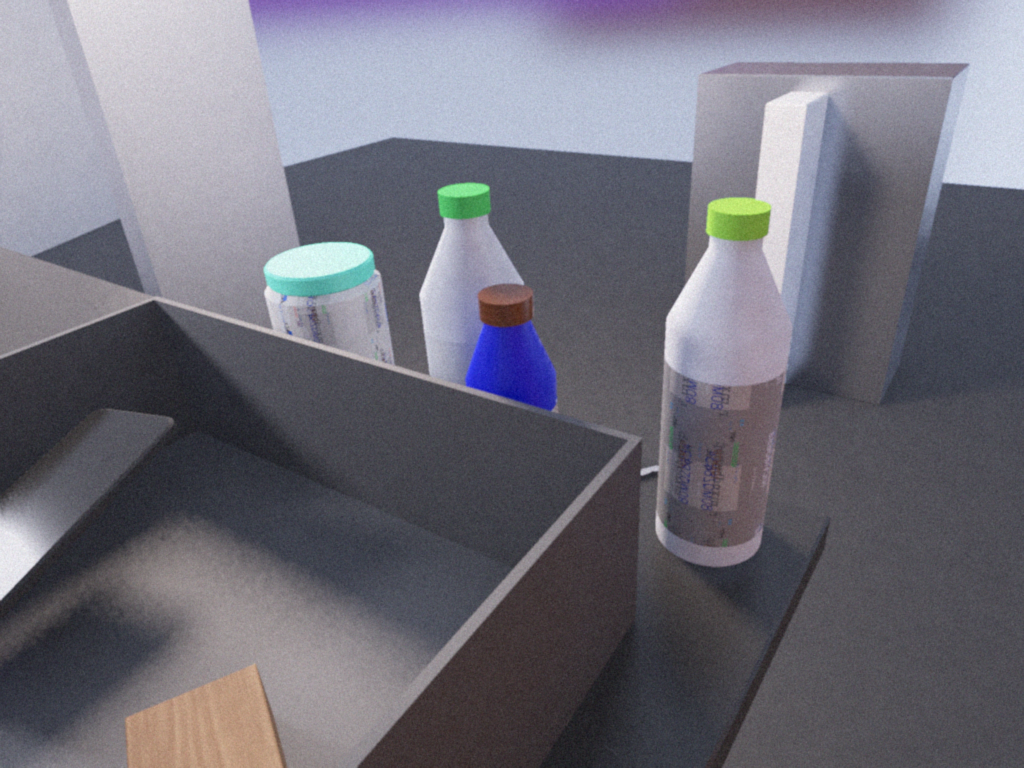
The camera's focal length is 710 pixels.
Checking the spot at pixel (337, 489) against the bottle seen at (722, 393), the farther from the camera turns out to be the spot at pixel (337, 489).
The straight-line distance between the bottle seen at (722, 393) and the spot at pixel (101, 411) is 391 millimetres.
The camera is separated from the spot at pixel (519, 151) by 5493 millimetres.
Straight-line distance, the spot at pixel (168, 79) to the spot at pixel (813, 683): 2057 millimetres.
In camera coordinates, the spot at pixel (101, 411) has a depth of 466 millimetres.
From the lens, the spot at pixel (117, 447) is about 433 millimetres away.
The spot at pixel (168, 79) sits 1870 millimetres from the camera.
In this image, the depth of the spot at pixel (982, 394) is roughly 2087 millimetres.
